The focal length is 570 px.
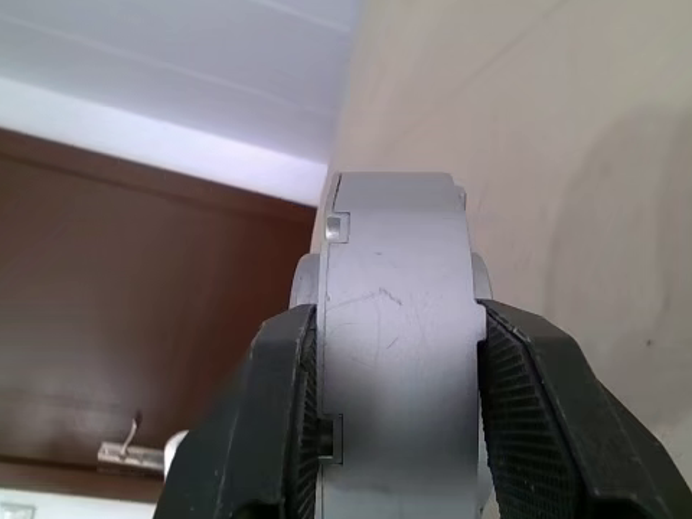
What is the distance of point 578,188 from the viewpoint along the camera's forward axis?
24.0 cm

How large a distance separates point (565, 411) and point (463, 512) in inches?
1.21

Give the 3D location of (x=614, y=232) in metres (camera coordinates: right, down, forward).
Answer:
(0.100, -0.010, 0.211)

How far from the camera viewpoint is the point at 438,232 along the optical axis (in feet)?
0.322

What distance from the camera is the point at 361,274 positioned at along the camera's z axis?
92 millimetres

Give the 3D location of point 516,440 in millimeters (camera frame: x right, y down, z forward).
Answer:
(22, 24, 73)

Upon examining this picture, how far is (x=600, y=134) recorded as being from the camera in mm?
235

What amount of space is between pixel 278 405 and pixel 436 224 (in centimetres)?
4.6

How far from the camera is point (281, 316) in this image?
3.39 inches

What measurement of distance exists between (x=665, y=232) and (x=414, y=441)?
0.477 feet

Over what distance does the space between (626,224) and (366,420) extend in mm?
161

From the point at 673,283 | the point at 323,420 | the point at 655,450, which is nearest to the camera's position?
the point at 655,450

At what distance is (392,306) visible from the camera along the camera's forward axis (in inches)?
3.49

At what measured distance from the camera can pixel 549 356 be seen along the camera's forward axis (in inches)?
2.85

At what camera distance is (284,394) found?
0.225 ft

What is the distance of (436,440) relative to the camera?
0.084 metres

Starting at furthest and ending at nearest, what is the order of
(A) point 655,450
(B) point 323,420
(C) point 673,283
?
(C) point 673,283, (B) point 323,420, (A) point 655,450

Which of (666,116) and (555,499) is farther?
(666,116)

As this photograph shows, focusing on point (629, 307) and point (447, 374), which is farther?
point (629, 307)

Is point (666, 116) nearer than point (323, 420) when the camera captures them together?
No

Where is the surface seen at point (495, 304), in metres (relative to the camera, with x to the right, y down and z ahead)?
(0.024, 0.007, 0.091)
